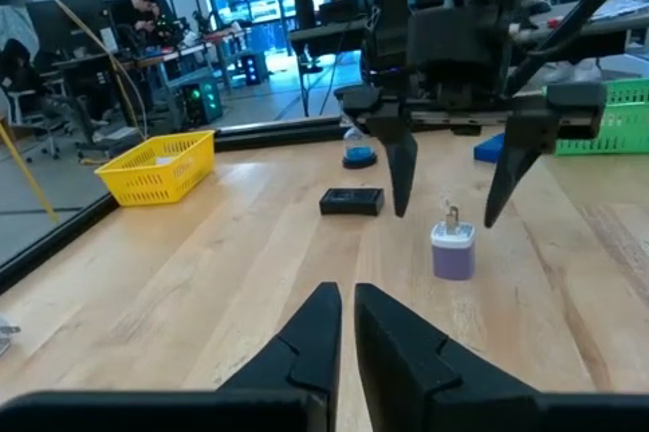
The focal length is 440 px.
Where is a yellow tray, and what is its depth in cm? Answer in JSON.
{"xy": [153, 175], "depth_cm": 54.1}
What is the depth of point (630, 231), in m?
0.33
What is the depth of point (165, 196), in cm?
55.6
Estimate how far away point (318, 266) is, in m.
0.37
